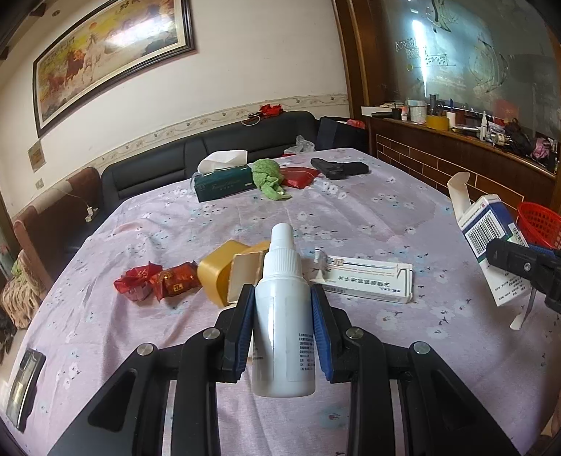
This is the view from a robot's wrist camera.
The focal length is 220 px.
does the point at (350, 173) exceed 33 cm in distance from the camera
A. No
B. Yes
B.
